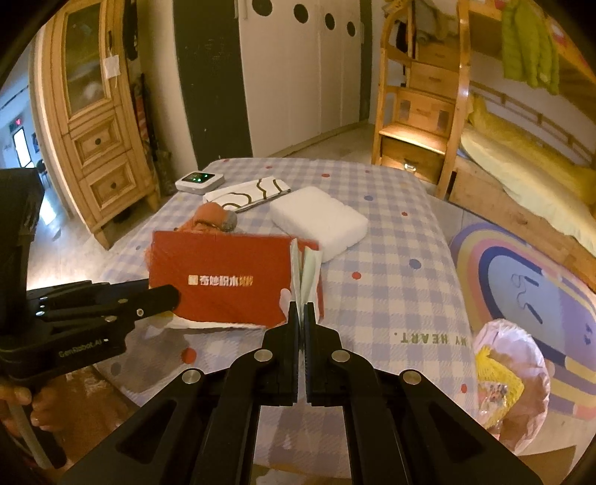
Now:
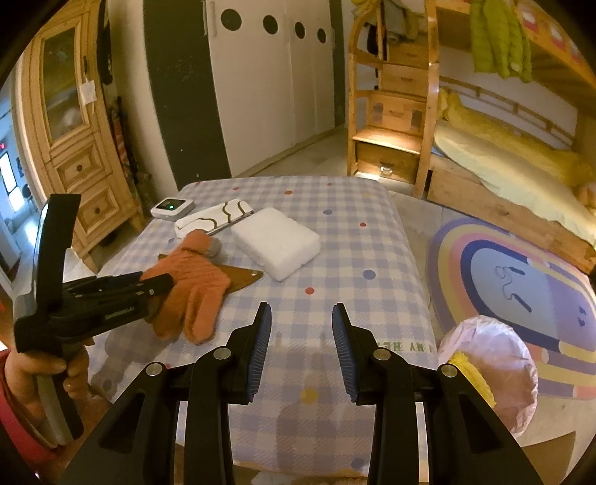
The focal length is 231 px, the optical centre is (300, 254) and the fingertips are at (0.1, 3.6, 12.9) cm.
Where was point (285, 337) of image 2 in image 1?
[333, 324]
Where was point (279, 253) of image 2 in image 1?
[327, 233]
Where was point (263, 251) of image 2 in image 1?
[309, 230]
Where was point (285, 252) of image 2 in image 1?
[333, 231]
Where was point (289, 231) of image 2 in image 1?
[336, 211]
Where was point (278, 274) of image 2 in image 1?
[325, 255]
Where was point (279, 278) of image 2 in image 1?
[325, 259]
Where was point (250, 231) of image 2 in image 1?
[293, 208]
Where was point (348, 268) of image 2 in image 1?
[394, 256]
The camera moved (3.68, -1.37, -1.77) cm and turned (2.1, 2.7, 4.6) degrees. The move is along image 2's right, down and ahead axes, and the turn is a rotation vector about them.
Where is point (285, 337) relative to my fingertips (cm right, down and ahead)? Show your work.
Same point in image 1: (333, 324)
Lens distortion: small
Corrected for the turn = (333, 324) rotated by (-2.1, -2.7, -4.6) degrees = (328, 330)
Parallax in x = 328 − 285 = 43 px
Pixels from centre = 328 − 300 = 28 px
Depth = (focal length × move right − pixels from centre × move ahead) ÷ parallax = (231 × 3.68 − 28 × (-1.77)) ÷ 43 = (850.08 − (-49.56)) ÷ 43 = 899.64 ÷ 43 = 20.9 cm
Right of the camera ≈ -1.4 cm
Down from the camera ≈ 7.9 cm
Offset = (right, down, depth) − fingertips = (-1.4, 7.9, 20.9) − (0.1, 3.6, 12.9) = (-1.5, 4.3, 8.0) cm
Between the fingers? no
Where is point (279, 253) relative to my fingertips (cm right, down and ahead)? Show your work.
Same point in image 1: (327, 233)
Lens distortion: small
Corrected for the turn = (327, 233) rotated by (-2.1, -2.7, -4.6) degrees = (315, 240)
Parallax in x = 315 − 279 = 36 px
Pixels from centre = 315 − 300 = 15 px
Depth = (focal length × move right − pixels from centre × move ahead) ÷ parallax = (231 × 3.68 − 15 × (-1.77)) ÷ 36 = (850.08 − (-26.55)) ÷ 36 = 876.63 ÷ 36 = 24.4 cm
Right of the camera = (x − centre x) × depth ÷ focal length = (279 − 300) × 24.4 ÷ 231 = -2.2 cm
Down from the camera = (y − centre y) × depth ÷ focal length = (253 − 254) × 24.4 ÷ 231 = -0.1 cm
Offset = (right, down, depth) − fingertips = (-2.2, -0.1, 24.4) − (0.1, 3.6, 12.9) = (-2.3, -3.7, 11.5) cm
Between the fingers? no
